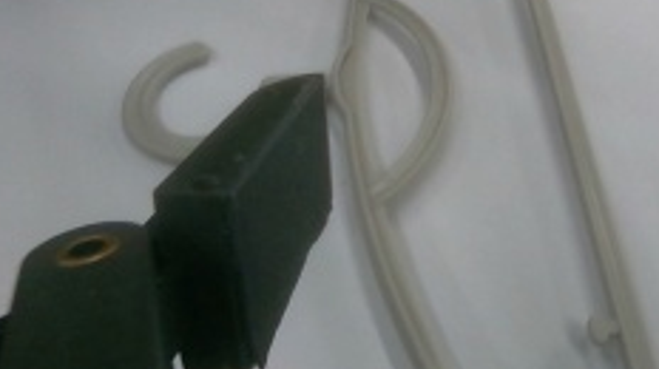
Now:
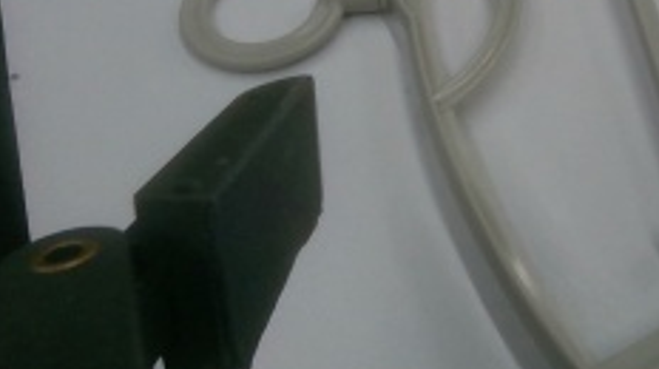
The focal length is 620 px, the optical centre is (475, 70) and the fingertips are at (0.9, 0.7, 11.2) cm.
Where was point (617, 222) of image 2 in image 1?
[534, 315]
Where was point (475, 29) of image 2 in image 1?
[409, 123]
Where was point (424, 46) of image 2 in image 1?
[360, 139]
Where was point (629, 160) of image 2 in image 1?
[547, 253]
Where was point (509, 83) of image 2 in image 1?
[439, 177]
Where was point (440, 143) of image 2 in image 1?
[372, 237]
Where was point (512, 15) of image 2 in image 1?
[444, 108]
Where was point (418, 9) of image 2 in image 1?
[356, 101]
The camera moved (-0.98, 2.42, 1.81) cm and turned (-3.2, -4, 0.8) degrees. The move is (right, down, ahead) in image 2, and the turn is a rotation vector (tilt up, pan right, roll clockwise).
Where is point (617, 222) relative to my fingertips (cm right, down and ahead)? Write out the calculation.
Match in image 1: (534, 315)
Lens distortion: small
With the camera's turn undone = (534, 315) rotated by (3.2, 4, -0.8) degrees = (580, 277)
Shift in y = 277 - 222 = 55 px
Pixels from centre = 277 - 70 = 207 px
Depth = (focal length * move down - pixels from centre * move ahead) / shift = (620 * 2.42 - 207 * 1.81) / 55 = (1500.4 - 374.67) / 55 = 1125.73 / 55 = 20.5 cm
Right of the camera = (x - centre x) * depth / focal length = (617 - 475) * 20.5 / 620 = 4.7 cm
Down from the camera = (y - centre y) * depth / focal length = (222 - 70) * 20.5 / 620 = 5.0 cm
Offset = (right, down, depth) - fingertips = (4.7, 5.0, 20.5) - (0.9, 0.7, 11.2) = (3.8, 4.3, 9.3) cm
Would closing now pinch that exact spot? no
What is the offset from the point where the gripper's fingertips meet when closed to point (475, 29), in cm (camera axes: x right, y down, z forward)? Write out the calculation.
Match in image 1: (409, 123)
Lens distortion: small
With the camera's turn undone = (409, 123) rotated by (3.2, 4, -0.8) degrees = (453, 89)
Shift in y = 89 - 29 = 60 px
Pixels from centre = 89 - 70 = 19 px
Depth = (focal length * move down - pixels from centre * move ahead) / shift = (620 * 2.42 - 19 * 1.81) / 60 = (1500.4 - 34.39) / 60 = 1466.01 / 60 = 24.4 cm
Right of the camera = (x - centre x) * depth / focal length = (475 - 475) * 24.4 / 620 = 0.0 cm
Down from the camera = (y - centre y) * depth / focal length = (29 - 70) * 24.4 / 620 = -1.6 cm
Offset = (right, down, depth) - fingertips = (0.0, -1.6, 24.4) - (0.9, 0.7, 11.2) = (-0.9, -2.3, 13.2) cm
Would closing now pinch that exact spot? no
